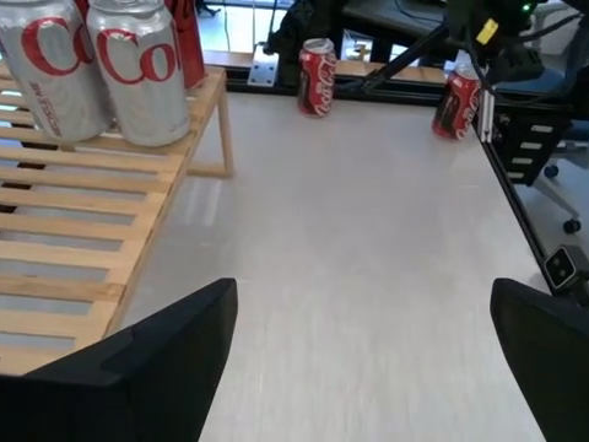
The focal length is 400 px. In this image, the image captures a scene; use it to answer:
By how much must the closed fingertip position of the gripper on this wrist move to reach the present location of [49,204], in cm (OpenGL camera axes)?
(-21.2, 3.3, -22.1)

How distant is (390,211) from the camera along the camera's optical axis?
585mm

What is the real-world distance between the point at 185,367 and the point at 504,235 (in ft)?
1.922

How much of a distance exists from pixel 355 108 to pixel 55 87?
1.782ft

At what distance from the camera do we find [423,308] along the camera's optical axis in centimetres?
47.4

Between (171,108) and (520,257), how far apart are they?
48.6cm

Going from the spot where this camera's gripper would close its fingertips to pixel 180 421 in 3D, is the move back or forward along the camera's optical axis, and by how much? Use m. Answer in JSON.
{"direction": "back", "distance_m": 0.032}

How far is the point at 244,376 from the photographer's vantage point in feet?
1.361

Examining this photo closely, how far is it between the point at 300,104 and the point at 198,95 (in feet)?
1.040

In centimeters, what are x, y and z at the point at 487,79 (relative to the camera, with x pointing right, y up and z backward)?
(27.1, 19.9, -53.5)

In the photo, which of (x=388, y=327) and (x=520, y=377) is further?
(x=388, y=327)

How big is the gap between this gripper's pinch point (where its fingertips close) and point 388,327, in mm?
375

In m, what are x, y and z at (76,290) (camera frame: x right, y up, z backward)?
(-0.147, -0.047, -0.280)

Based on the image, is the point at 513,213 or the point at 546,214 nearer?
the point at 513,213

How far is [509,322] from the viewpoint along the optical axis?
0.301 feet

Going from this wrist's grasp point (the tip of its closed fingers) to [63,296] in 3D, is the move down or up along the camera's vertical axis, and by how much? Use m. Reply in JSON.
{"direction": "down", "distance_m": 0.031}

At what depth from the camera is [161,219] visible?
33.8 cm

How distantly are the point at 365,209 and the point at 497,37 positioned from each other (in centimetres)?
28.6

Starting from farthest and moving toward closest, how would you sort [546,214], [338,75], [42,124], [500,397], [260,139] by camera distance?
[546,214] > [338,75] > [260,139] > [500,397] > [42,124]

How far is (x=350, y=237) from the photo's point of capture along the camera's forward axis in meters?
0.548

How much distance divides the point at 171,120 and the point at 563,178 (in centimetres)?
219.3

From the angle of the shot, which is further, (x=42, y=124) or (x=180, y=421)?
(x=42, y=124)

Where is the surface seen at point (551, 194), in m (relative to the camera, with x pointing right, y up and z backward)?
(1.196, 0.124, -1.749)

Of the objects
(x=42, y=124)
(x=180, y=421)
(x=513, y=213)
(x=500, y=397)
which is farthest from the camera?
(x=513, y=213)

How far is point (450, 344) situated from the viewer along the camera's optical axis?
443mm

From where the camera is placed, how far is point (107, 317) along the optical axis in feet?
0.877

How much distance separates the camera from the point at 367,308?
0.473 meters
